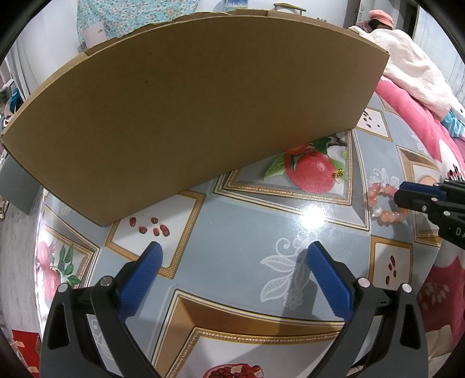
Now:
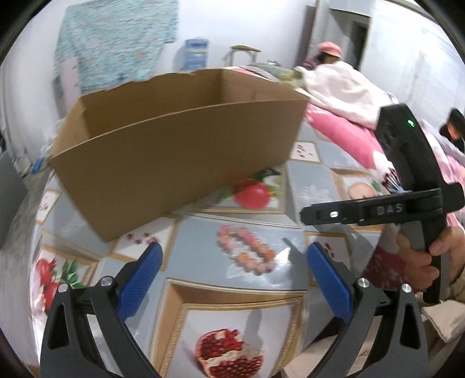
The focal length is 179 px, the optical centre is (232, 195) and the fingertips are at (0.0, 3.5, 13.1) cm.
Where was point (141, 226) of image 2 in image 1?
[150, 206]
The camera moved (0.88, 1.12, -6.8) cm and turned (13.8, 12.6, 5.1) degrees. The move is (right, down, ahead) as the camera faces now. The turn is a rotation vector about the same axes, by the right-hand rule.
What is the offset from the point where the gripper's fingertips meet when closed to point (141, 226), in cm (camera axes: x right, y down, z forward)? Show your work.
Match in image 1: (150, 206)
Lens distortion: too large to triangulate
Depth ≈ 17.2 cm
Right of the camera ≈ -9.7 cm
Down from the camera ≈ 3.2 cm
Offset = (right, down, depth) - fingertips = (-9.7, 3.2, 17.2) - (0.0, 3.5, 13.1) = (-9.7, -0.3, 4.1) cm
Between the fingers? no
